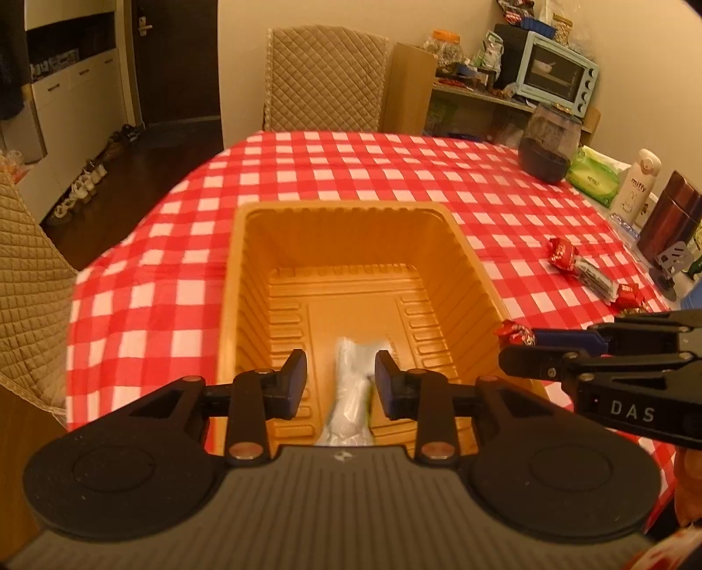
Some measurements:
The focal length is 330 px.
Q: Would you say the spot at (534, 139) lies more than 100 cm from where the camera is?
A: No.
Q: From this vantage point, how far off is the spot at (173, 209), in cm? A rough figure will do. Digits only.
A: 39
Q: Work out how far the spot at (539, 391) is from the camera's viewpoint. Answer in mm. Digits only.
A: 186
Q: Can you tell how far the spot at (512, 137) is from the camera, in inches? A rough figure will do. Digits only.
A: 49
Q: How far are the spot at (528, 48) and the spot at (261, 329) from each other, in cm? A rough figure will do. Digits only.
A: 138
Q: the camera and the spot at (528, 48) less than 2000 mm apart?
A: Yes.
